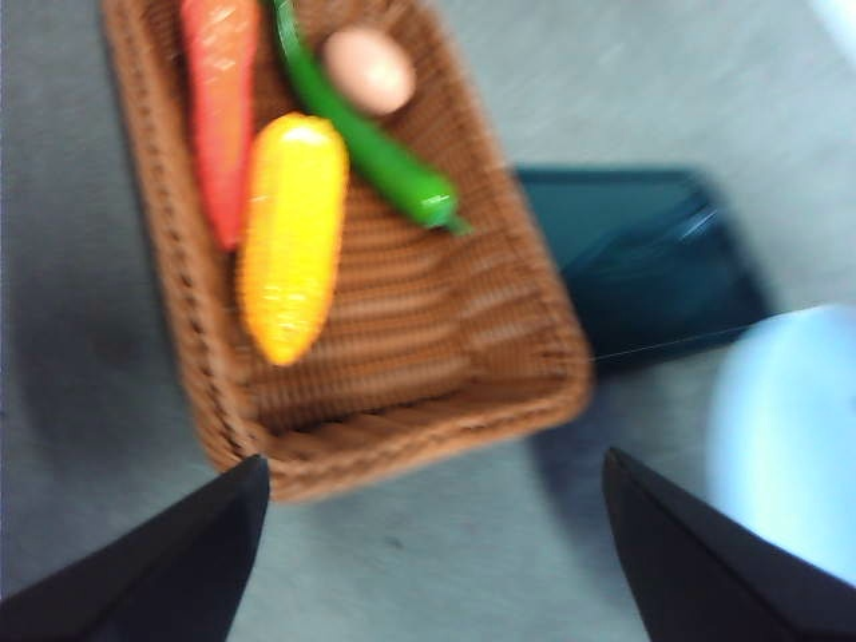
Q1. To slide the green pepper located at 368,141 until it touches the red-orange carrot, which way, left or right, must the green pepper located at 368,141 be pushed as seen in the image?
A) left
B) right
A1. A)

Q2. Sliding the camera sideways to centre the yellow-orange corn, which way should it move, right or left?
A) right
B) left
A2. B)

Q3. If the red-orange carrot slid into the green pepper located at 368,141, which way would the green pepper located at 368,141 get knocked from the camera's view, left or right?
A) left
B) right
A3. B)

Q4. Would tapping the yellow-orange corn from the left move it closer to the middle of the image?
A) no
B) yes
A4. B)

